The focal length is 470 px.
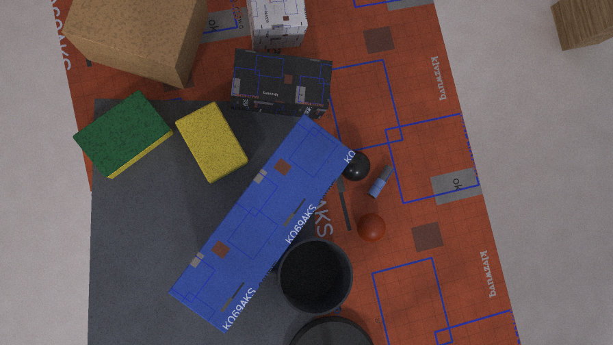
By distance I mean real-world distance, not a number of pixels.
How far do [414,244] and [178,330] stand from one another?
344 millimetres

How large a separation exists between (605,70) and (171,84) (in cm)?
180.0

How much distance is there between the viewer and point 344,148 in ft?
1.229

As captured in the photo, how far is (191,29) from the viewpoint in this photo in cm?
58.2

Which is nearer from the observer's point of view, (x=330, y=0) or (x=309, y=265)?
(x=309, y=265)

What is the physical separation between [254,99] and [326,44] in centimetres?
16.3

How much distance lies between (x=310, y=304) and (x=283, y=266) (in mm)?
63

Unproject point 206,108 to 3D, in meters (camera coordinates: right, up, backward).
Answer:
(-0.132, 0.084, -0.621)

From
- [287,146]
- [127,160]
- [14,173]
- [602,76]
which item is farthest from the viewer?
[602,76]

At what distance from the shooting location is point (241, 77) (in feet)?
1.937

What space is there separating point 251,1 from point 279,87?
4.50 inches

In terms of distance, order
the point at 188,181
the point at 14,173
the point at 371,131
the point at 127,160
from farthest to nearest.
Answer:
the point at 14,173 → the point at 371,131 → the point at 188,181 → the point at 127,160

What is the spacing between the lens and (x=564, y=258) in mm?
1725

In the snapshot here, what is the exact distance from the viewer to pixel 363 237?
2.104 ft

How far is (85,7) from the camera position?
21.50 inches

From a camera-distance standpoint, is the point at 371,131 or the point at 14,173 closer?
the point at 371,131

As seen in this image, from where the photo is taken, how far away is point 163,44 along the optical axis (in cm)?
55.5

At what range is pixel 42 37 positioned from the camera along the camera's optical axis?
1541 millimetres

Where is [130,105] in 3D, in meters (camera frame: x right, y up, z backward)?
(-0.226, 0.086, -0.608)

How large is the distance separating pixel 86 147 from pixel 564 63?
1782mm

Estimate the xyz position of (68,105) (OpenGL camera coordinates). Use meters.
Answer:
(-0.772, 0.218, -1.533)

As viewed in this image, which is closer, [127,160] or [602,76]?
[127,160]

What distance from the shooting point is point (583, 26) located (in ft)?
5.482
